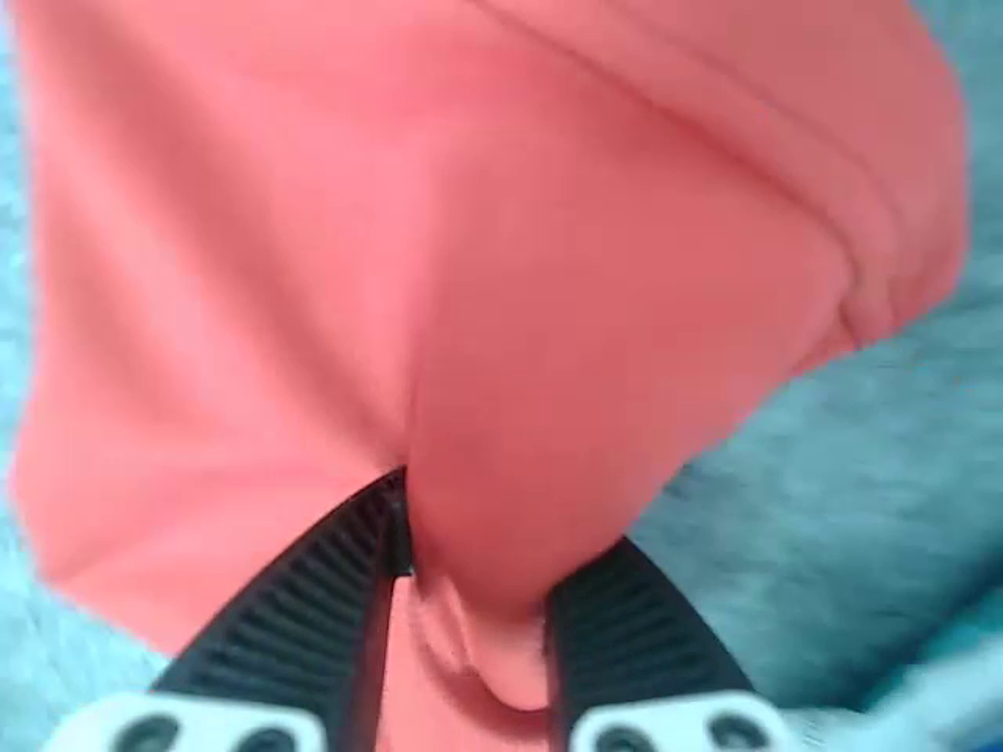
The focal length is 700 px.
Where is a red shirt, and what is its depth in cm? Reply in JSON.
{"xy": [472, 235], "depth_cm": 11.9}
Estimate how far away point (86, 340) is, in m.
0.134
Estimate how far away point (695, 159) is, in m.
0.113
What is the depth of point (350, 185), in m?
0.119
